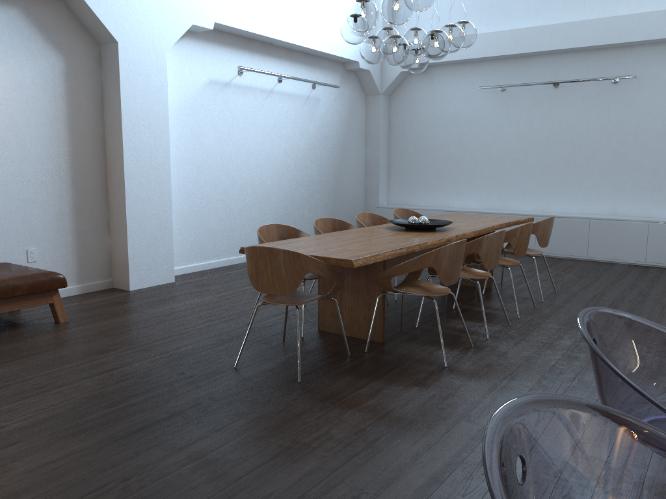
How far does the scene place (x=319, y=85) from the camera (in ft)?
29.5

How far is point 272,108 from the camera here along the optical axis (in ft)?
26.8

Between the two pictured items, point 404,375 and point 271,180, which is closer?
point 404,375

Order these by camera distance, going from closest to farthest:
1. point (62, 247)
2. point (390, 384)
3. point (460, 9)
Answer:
point (390, 384)
point (62, 247)
point (460, 9)

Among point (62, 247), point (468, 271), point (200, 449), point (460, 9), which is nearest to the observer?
point (200, 449)

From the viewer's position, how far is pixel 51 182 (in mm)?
5636

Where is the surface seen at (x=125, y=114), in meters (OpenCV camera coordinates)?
(-2.12, -1.38, 5.90)

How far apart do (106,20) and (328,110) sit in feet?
13.8

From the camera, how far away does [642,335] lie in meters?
1.41

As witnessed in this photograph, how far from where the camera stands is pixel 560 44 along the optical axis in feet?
27.0

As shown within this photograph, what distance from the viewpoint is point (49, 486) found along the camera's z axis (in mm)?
2414

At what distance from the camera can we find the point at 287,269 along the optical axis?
141 inches

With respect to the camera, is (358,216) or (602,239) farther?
(602,239)

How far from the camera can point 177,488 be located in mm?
2410

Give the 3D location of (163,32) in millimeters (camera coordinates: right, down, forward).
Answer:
(-1819, -2336, 6192)

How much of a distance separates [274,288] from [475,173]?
21.6ft

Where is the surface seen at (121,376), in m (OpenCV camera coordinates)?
(-1.34, 0.81, 3.67)

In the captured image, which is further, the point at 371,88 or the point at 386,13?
the point at 371,88

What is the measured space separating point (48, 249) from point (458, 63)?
6.85 meters

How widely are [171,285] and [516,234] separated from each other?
12.1 ft

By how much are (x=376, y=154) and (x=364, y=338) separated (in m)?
6.20

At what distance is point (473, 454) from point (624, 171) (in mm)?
6863

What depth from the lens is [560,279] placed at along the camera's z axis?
271 inches
